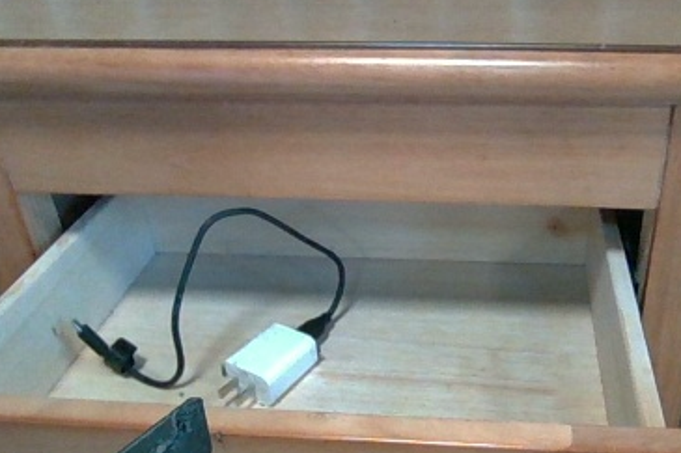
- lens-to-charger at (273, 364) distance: 44 centimeters
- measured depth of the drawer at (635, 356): 36 centimeters
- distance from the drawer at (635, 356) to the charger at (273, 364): 21 centimeters
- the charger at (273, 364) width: 5 centimeters
